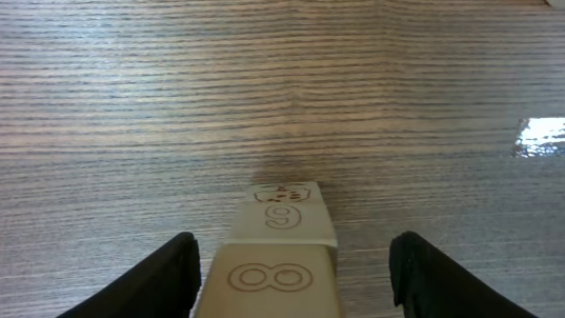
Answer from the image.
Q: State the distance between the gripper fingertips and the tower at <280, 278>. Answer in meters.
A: 0.015 meters
